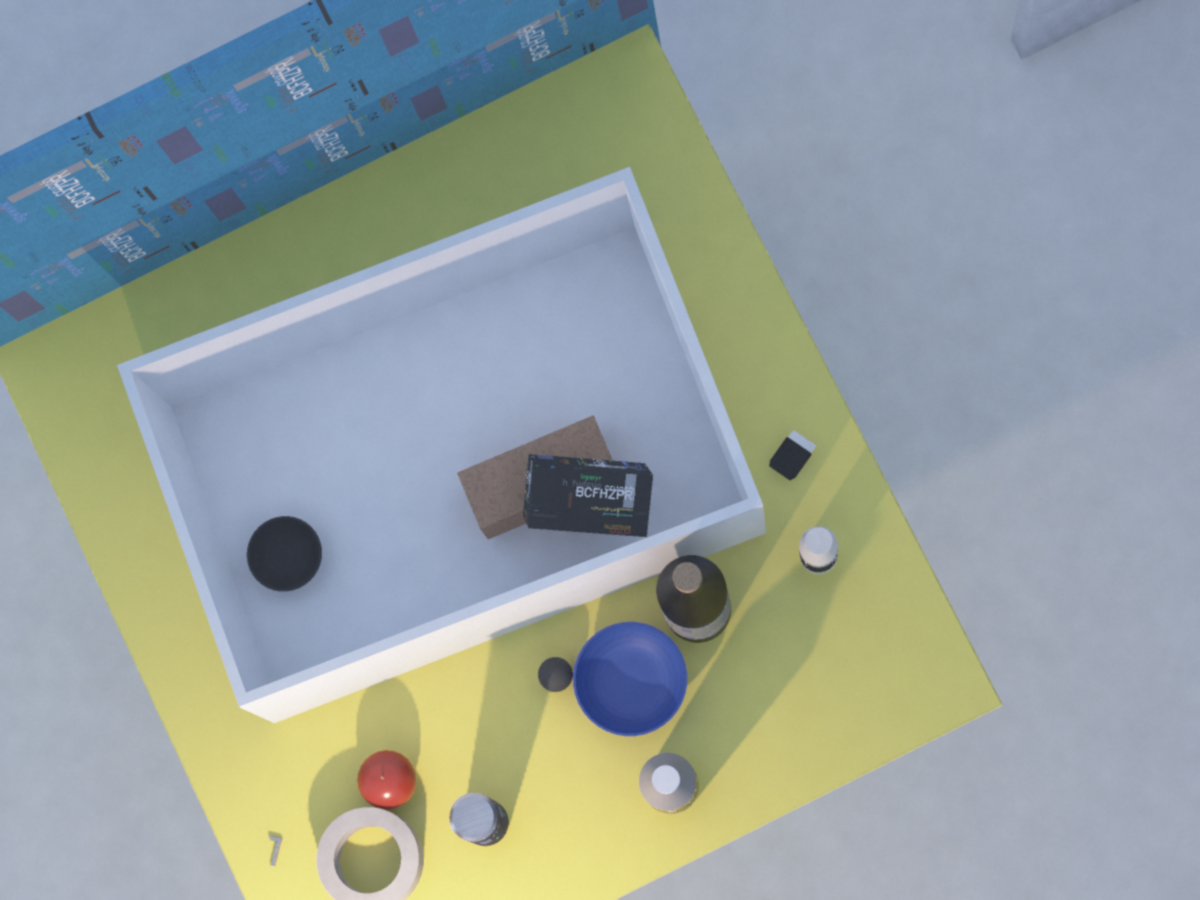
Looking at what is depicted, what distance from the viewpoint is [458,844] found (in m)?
3.531

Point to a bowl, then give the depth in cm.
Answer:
(630, 679), 354.4 cm

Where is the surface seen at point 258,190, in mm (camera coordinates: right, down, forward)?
(-389, -296, 3571)

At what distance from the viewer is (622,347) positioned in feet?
11.839

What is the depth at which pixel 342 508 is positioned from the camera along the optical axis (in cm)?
360.0

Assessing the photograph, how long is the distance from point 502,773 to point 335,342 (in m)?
0.535

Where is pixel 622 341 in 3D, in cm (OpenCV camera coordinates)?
(2.6, -12.5, 361.0)

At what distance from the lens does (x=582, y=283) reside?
142.68 inches

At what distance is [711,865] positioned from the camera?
4.303 meters

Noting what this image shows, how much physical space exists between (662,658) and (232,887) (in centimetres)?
105.8

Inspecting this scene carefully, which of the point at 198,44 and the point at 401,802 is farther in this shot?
the point at 198,44

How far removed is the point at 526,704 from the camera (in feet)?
11.651

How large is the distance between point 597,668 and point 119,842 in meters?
1.098

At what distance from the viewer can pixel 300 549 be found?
3.591 metres

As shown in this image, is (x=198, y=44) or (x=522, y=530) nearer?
(x=522, y=530)

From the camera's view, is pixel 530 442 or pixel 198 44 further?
pixel 198 44

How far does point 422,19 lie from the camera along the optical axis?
129.77 inches

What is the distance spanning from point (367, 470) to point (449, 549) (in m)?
0.133
